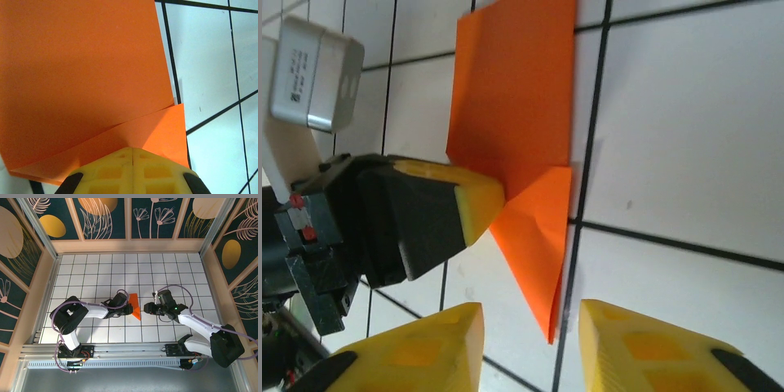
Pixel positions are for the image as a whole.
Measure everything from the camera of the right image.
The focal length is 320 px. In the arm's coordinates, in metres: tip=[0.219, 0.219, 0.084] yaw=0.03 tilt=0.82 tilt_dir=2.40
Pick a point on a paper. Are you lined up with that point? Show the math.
Paper: pixel (514, 106)
Where the gripper would land if lowered vertically: (625, 278)
Gap right in the image ≈ -0.061 m
Gap up in the image ≈ 0.097 m
Image right, in the arm's axes = (cos(yaw), sin(yaw)) = (cos(0.03), sin(0.03)) = (1.000, 0.030)
Image up, in the arm's axes = (-sin(yaw), cos(yaw)) = (-0.030, 1.000)
Move = gap right · image right + gap up · image up = -0.061 · (1.000, 0.030) + 0.097 · (-0.030, 1.000) = (-0.064, 0.095) m
New position = tip + move = (0.219, 0.219) + (-0.064, 0.095) = (0.155, 0.314) m
Distance to move = √((-0.064)² + 0.095²) = 0.115 m
Lined up (within 0.02 m)? 0.115 ≥ 0.02, so no
